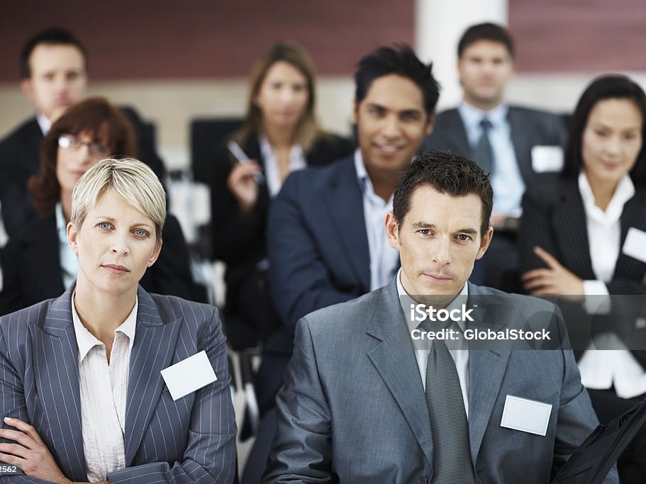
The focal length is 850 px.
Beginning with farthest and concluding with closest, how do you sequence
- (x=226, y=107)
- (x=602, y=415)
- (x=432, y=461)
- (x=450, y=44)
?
(x=226, y=107), (x=450, y=44), (x=602, y=415), (x=432, y=461)

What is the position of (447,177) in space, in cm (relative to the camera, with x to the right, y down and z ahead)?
(30, -15, 201)

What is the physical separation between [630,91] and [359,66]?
0.96 meters

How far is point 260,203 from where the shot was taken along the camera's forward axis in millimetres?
3758

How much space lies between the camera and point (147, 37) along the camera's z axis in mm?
8098

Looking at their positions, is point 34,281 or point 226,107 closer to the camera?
point 34,281

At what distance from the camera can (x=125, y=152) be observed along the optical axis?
2800 millimetres

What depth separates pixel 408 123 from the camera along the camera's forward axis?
2.99 metres

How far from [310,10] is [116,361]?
661cm

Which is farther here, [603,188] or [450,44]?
[450,44]

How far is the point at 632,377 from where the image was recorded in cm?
275

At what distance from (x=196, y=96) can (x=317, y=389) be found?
21.2 feet

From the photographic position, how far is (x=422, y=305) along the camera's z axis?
2.06 meters

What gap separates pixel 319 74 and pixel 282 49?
401 centimetres

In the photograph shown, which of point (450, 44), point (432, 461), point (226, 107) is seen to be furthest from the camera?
point (226, 107)

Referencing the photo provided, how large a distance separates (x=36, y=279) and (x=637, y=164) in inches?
82.1

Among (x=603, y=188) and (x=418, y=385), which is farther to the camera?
(x=603, y=188)

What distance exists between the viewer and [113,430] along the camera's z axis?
2.00 m

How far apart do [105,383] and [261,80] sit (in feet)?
7.85

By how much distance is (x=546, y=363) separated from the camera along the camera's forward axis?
206 cm

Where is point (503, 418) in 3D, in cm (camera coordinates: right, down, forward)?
(43, 42, 201)

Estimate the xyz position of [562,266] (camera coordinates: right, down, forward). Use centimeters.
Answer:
(82, 8, 289)

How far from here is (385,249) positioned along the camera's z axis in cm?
290
